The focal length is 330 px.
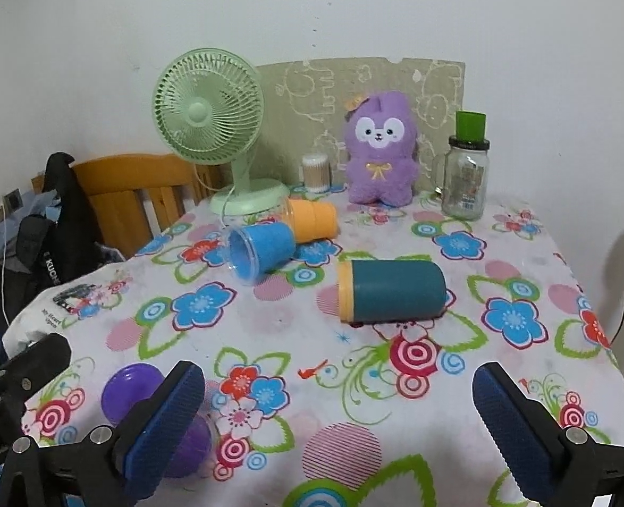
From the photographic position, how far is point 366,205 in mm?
605

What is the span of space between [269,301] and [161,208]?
0.64 meters

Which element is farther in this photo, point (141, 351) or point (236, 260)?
point (236, 260)

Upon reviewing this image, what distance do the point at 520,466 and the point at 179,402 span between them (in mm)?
101

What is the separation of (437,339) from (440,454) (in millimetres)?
127

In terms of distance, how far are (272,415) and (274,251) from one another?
214mm

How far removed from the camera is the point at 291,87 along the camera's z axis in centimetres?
64.2

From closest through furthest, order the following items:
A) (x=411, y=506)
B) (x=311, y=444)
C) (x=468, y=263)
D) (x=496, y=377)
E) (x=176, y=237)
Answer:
(x=496, y=377), (x=411, y=506), (x=311, y=444), (x=468, y=263), (x=176, y=237)

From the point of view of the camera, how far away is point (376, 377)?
0.27 metres

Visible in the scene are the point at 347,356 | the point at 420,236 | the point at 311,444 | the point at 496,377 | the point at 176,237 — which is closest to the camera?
the point at 496,377

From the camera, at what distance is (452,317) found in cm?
32.4

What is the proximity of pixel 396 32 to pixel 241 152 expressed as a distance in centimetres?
38.4

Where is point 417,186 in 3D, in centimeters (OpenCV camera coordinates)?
(22.4, -14.7, 66.8)

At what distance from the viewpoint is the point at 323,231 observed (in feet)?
1.57

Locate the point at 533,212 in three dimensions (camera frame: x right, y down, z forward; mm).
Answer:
(438, -88, 541)

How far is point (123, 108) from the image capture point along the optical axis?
0.76 meters

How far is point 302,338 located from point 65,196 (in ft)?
3.05

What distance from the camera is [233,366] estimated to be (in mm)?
297

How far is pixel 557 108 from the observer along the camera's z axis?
48.4cm

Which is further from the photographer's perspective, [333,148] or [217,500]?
[333,148]

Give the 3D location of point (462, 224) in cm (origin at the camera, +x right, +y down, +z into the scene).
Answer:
(25.7, -5.3, 51.7)

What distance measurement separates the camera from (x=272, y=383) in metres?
0.28

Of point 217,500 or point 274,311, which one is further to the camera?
point 274,311
